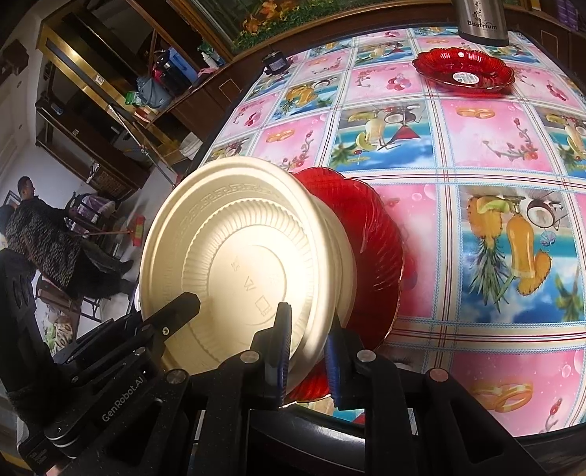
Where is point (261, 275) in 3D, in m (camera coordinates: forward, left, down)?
(0.159, 0.021, 0.025)

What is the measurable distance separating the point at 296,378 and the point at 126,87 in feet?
7.872

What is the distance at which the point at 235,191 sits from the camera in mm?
156

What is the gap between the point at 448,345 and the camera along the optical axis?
0.135 m

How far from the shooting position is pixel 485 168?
17.6cm

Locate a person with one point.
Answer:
[40,227]

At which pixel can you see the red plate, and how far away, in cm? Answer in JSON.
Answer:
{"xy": [374, 251], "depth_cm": 14.9}

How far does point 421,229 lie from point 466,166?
90 mm

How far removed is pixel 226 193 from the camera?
159 millimetres

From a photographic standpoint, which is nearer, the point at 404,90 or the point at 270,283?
the point at 270,283

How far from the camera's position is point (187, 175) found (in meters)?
0.483

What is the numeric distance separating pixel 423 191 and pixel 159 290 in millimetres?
241

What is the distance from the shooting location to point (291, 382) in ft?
0.308

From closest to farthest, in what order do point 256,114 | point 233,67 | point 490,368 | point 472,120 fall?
point 490,368
point 472,120
point 256,114
point 233,67

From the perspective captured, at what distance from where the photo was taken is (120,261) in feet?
8.007

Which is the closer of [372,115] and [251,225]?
[251,225]

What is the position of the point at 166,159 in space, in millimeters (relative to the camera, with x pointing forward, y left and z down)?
(2127, 1280, -797)

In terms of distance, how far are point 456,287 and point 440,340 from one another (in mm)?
42

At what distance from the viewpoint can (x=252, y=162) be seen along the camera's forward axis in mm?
126
